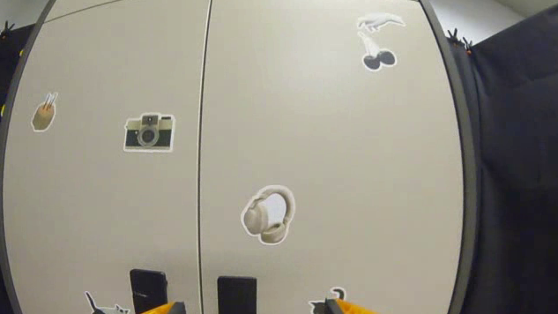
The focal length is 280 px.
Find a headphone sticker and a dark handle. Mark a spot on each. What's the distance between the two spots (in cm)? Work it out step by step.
Headphone sticker: pixel (270, 209), depth ≈ 23.7 cm
Dark handle: pixel (234, 287), depth ≈ 22.7 cm
Gap across the image ≈ 8.2 cm
Depth gap = 23.7 − 22.7 = 1.0 cm
Total distance = √(gap across the image² + depth gap²) = √(8.2² + 1.0²) = 8.3 cm
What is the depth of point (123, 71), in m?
0.26
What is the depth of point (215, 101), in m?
0.25
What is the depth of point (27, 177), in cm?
26.9
